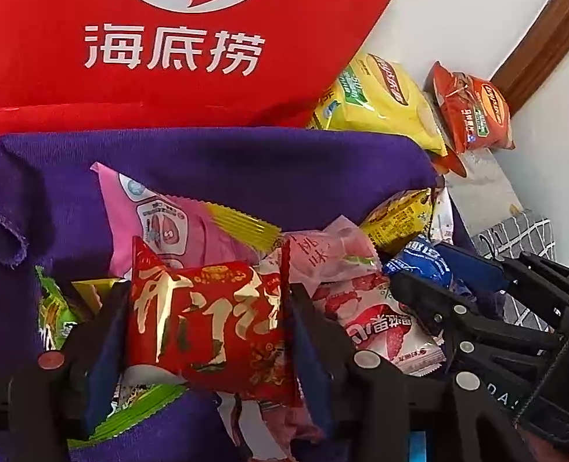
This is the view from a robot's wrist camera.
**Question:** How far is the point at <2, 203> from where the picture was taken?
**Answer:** 13.6cm.

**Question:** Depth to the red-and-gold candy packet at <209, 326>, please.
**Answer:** 9.3cm.

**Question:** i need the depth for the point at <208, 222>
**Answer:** 15.3cm.

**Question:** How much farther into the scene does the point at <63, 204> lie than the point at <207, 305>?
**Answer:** 8.2cm.

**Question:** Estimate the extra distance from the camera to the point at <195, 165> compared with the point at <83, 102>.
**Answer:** 5.3cm.

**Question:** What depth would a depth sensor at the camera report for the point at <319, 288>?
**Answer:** 20.7cm.

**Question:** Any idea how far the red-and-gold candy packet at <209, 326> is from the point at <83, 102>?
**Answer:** 15.0cm.

